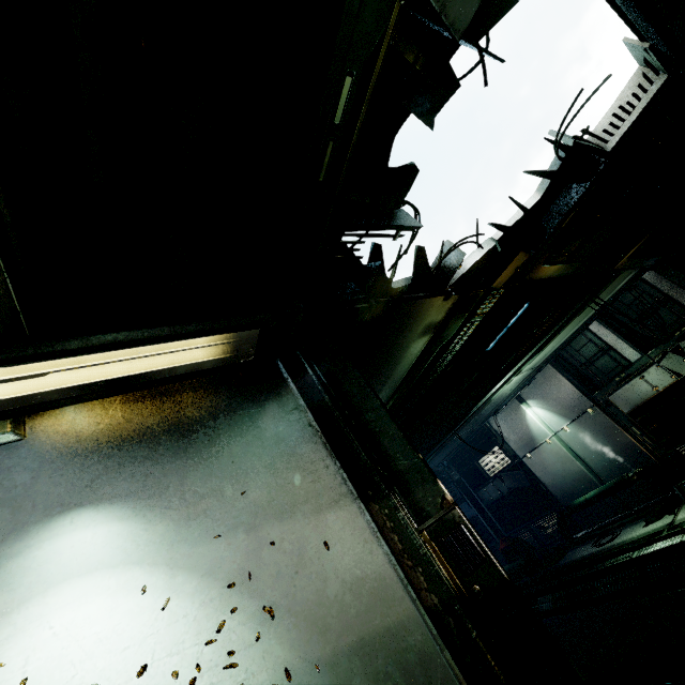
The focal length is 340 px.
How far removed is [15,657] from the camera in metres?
0.97

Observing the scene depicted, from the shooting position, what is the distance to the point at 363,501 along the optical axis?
1.63m

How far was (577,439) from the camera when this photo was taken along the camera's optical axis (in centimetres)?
1081

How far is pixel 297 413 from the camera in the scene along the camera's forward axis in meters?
1.85

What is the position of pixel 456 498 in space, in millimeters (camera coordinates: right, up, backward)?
(4808, -6568, -14445)

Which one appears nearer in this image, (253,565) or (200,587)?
(200,587)

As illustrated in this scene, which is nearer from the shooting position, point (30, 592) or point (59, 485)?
point (30, 592)

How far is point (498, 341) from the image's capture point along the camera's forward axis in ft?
26.2

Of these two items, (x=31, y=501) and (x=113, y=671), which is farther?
(x=31, y=501)

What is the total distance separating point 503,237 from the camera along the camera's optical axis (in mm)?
3902

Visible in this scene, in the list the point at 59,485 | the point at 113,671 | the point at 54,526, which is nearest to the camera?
the point at 113,671

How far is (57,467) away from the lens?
1323 mm

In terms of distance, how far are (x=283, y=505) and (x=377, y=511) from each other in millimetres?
448

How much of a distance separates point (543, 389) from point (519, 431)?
1918mm

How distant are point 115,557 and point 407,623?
111 centimetres

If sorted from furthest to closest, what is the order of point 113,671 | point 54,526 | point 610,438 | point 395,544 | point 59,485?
1. point 610,438
2. point 395,544
3. point 59,485
4. point 54,526
5. point 113,671

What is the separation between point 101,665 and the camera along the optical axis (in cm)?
101

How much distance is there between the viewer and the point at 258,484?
5.00 feet

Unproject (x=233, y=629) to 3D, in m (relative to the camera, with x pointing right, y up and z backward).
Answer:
(-0.37, -0.97, -1.16)

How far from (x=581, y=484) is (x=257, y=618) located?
42.8 ft

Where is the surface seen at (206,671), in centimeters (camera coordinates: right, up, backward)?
(-43, -103, -107)

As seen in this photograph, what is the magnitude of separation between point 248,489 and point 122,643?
590mm

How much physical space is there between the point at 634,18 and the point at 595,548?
11.3 metres
